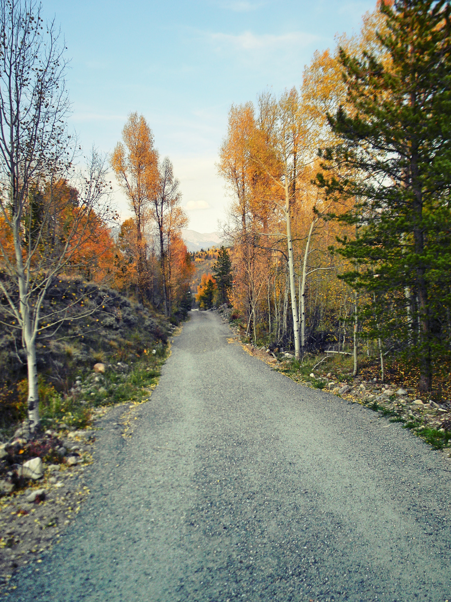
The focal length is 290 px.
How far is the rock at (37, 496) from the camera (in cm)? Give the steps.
Edge pixels: (26, 498), (45, 494)
True size ≈ 27.3 cm
Size in pixels = sqrt((45 - 26)^2 + (498 - 494)^2) = 19 px
Depth = focal length * true size / size in pixels = 290 * 27.3 / 19 = 416.7 cm
